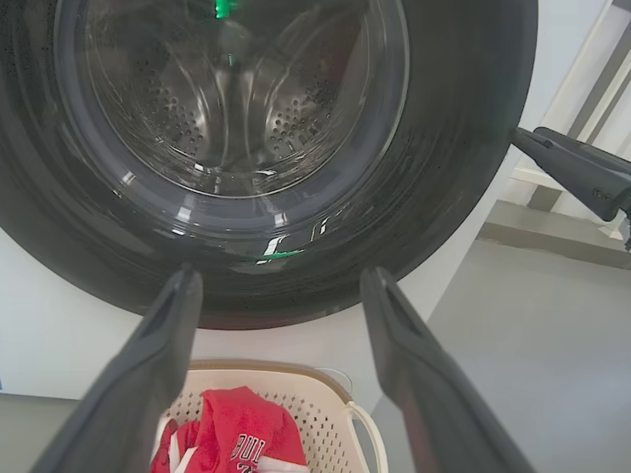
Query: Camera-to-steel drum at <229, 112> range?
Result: approx. 41.5 cm
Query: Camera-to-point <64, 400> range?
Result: approx. 54.4 cm
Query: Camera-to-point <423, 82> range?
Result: approx. 36.6 cm
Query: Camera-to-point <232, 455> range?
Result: approx. 39.9 cm
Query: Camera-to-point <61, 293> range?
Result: approx. 43.8 cm
